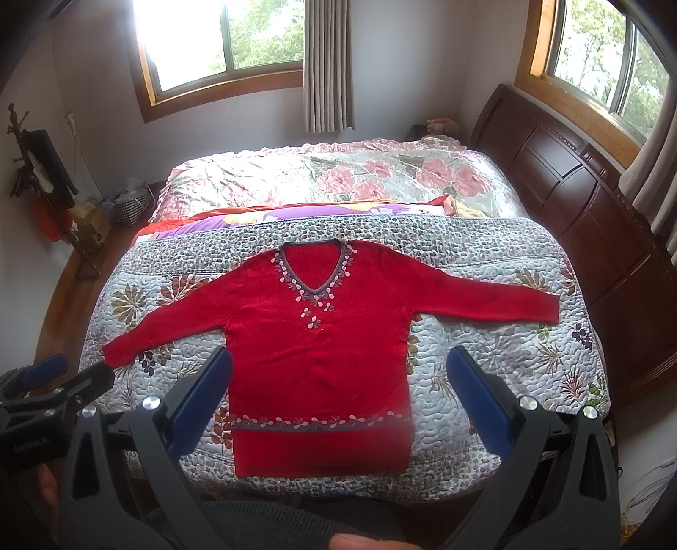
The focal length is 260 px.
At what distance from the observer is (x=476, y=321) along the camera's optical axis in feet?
1.939

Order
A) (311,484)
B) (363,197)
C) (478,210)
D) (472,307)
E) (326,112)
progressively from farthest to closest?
1. (326,112)
2. (363,197)
3. (478,210)
4. (472,307)
5. (311,484)

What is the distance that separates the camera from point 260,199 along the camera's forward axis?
3.935ft

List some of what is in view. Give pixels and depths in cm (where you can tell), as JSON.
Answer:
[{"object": "pink flowered cover", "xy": [359, 178], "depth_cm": 127.6}, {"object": "floral quilt", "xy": [507, 346], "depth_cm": 53.4}, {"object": "small red V-neck sweater", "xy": [317, 359], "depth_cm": 54.6}, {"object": "dark wooden headboard", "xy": [592, 202]}]

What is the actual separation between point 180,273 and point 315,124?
5.104 ft

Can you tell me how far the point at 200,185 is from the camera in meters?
1.263

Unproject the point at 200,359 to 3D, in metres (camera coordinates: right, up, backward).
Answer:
(-0.341, -0.201, -0.548)

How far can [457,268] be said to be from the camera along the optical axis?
0.656 metres

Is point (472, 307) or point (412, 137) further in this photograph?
point (412, 137)

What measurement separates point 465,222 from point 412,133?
1593 millimetres

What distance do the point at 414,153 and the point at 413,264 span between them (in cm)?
101.4

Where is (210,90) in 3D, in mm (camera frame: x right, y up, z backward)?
(-1001, 1452, -1433)

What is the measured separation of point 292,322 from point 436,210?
53.3cm

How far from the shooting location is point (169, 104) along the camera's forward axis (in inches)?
55.67

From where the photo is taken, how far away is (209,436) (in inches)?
18.15

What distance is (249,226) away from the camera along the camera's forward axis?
2.419 ft

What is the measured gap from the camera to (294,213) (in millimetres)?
759

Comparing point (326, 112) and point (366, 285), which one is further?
point (326, 112)
